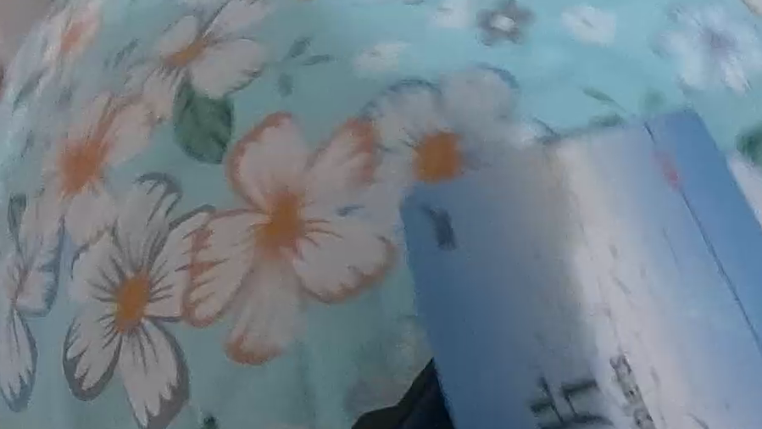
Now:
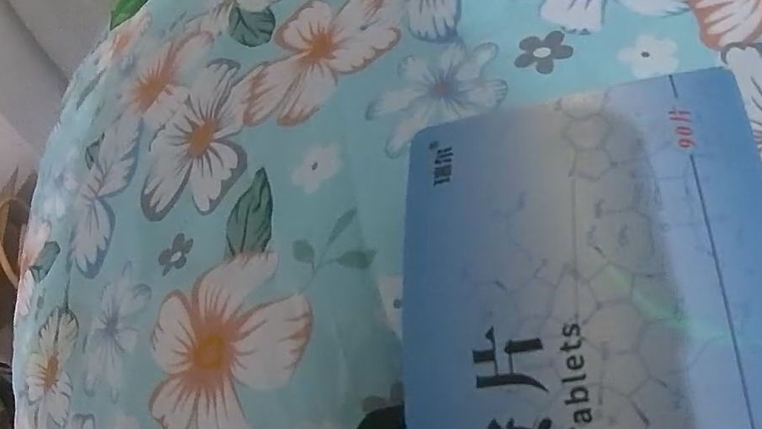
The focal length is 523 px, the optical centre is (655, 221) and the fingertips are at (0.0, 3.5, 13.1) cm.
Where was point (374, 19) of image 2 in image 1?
[360, 200]
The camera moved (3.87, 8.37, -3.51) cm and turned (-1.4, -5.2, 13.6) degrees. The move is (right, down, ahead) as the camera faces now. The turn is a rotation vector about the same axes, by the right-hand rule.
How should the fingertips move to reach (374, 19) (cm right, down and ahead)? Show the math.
Same point in image 1: (360, 200)
Lens distortion: too large to triangulate
Depth by eye ≈ 15.9 cm
Right of the camera ≈ -10.2 cm
Down from the camera ≈ -7.3 cm
From the fingertips = (right, down, depth) - fingertips = (-10.2, -7.3, 15.9) - (0.0, 3.5, 13.1) = (-10.2, -10.8, 2.8) cm
Would the fingertips close on that exact spot? no
